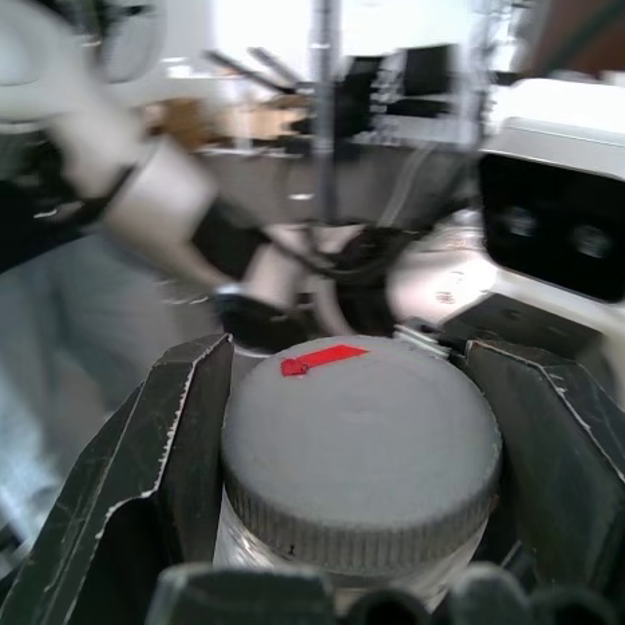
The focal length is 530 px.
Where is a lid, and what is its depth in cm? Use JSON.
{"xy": [363, 444], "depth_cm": 8.1}
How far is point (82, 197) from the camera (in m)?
0.27
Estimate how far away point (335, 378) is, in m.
0.10
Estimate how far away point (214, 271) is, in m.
0.29
